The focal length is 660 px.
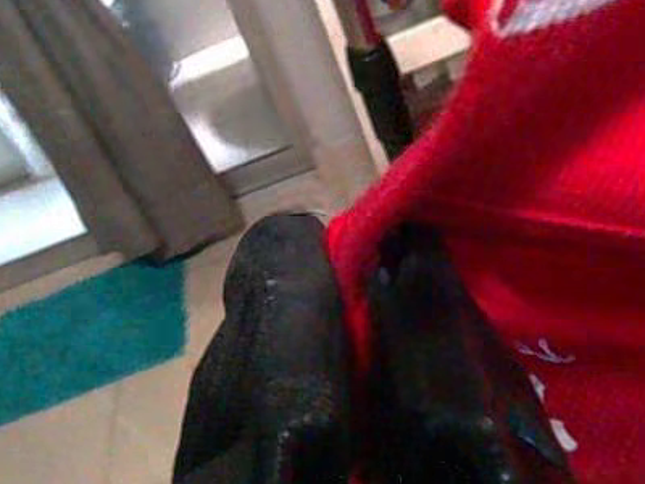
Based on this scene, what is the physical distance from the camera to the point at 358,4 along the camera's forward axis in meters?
0.42

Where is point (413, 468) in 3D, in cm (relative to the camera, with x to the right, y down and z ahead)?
(0.8, 2.1, 6.4)

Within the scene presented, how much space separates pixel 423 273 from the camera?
0.230ft

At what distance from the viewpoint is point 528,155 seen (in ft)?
0.24

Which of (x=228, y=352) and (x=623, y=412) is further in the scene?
(x=623, y=412)

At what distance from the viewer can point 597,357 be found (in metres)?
0.10

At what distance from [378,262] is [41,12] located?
47.77 inches

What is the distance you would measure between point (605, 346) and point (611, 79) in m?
0.04

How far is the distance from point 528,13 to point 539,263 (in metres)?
0.04

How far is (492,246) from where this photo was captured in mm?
82

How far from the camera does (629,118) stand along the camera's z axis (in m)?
0.07

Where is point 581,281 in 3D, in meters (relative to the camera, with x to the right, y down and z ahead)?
(0.033, 0.005, 0.086)

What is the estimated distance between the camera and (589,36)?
61 millimetres

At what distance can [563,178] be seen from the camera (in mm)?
77

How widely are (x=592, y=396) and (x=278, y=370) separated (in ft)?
0.20

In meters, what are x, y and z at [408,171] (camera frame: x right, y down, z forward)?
(0.009, -0.007, 0.069)

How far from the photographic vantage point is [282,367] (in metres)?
0.06
